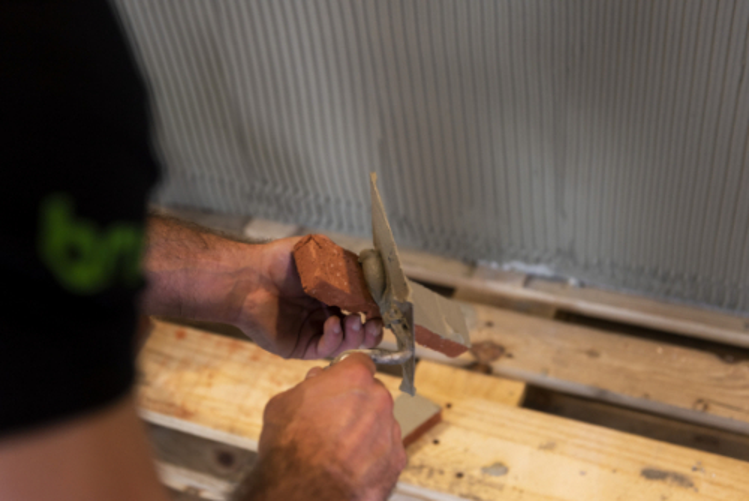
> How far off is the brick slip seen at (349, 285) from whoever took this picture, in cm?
About 98 cm from the camera.
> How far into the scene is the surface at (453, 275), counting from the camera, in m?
1.40 m, roughly.
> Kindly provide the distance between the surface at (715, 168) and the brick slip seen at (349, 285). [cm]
About 46 cm, straight-line.
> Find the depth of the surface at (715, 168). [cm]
The camera is 117 cm from the surface at (715, 168).
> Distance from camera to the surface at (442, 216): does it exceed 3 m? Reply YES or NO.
NO.
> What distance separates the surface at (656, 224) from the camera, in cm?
Maybe 125 cm.
